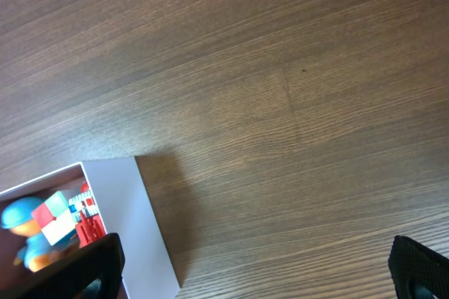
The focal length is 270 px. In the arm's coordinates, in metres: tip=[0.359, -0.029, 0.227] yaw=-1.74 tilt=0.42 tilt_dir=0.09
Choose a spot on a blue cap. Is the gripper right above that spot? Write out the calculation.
Blue cap: pixel (16, 216)
Where the gripper would land: (281, 173)
Gap right in the image ≈ -0.326 m
Gap up in the image ≈ -0.055 m
Image right, in the arm's axes = (cos(yaw), sin(yaw)) = (cos(-1.74), sin(-1.74)) = (-0.168, -0.986)
Image up, in the arm's axes = (-sin(yaw), cos(yaw)) = (0.986, -0.168)
Move = gap right · image right + gap up · image up = -0.326 · (-0.168, -0.986) + (-0.055) · (0.986, -0.168) = (0.001, 0.331) m
New position = tip + move = (0.359, -0.029) + (0.001, 0.331) = (0.360, 0.302) m
Length of the move = √(0.001² + 0.331²) = 0.331 m
Lined up (within 0.02 m)? 0.331 ≥ 0.02, so no
